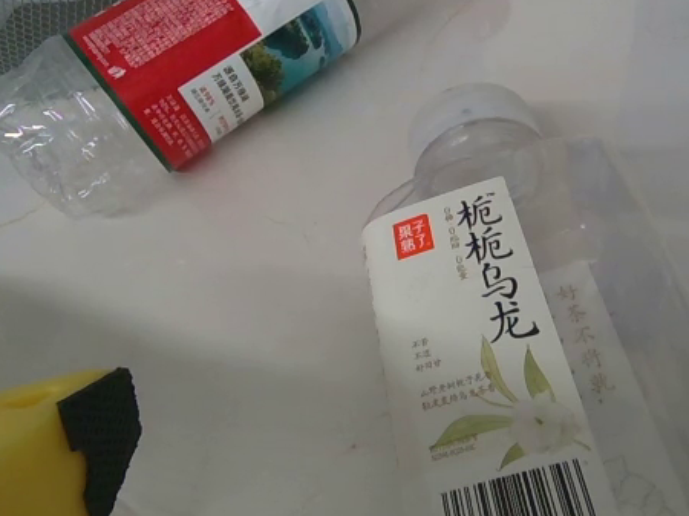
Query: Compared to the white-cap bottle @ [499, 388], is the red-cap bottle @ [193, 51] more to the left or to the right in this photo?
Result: Left
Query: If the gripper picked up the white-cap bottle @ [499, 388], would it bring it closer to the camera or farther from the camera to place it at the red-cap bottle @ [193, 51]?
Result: Farther
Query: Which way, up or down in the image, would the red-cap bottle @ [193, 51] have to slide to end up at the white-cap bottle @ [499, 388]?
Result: Down
